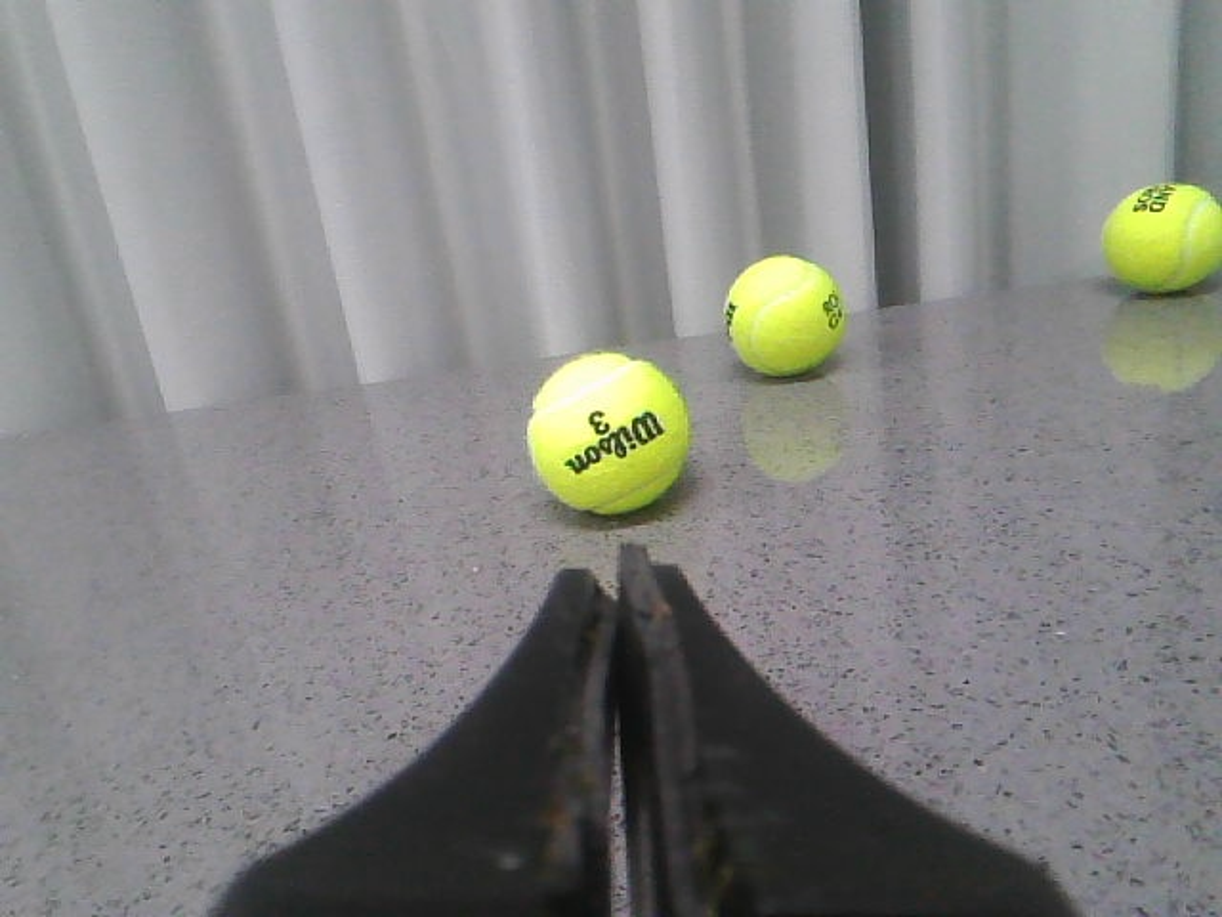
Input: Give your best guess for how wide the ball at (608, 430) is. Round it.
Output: 6 cm
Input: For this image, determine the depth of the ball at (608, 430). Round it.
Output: 37 cm
